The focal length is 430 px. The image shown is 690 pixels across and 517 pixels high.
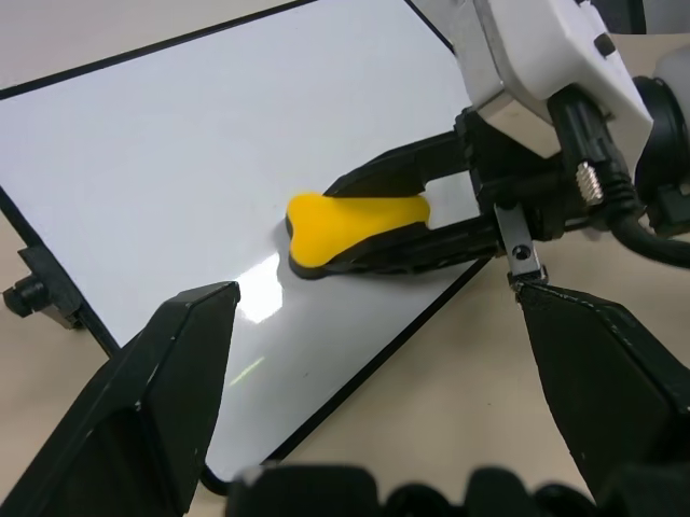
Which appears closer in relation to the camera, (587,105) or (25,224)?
(587,105)

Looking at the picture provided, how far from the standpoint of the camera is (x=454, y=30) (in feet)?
0.430

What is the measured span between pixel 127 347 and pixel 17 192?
15.2 centimetres

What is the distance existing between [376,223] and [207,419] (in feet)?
0.437

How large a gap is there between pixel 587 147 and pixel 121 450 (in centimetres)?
12.0

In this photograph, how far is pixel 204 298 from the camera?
0.083 m

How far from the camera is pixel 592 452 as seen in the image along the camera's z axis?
0.249 ft

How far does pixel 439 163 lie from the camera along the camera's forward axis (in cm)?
19.0

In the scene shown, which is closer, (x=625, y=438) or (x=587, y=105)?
(x=625, y=438)

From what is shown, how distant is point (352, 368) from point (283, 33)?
0.211 meters

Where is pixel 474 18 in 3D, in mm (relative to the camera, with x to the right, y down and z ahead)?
(37, -70, 121)

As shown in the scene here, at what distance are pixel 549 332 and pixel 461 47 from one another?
0.289 feet

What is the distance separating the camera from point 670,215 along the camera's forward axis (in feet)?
0.518

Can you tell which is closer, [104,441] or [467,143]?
[104,441]

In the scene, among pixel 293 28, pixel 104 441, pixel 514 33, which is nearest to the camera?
pixel 104 441

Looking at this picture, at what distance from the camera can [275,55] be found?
0.261 m

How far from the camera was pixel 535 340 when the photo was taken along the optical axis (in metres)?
0.099

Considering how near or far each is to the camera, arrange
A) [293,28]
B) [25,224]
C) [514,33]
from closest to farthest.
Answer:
[514,33] < [25,224] < [293,28]

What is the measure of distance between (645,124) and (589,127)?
0.102 feet

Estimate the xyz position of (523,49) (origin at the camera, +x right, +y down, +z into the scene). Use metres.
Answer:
(0.046, -0.055, 0.110)

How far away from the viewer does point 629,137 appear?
129 millimetres

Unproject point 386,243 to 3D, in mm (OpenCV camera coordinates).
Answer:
(18, -7, 186)

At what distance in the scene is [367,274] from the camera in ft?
0.699
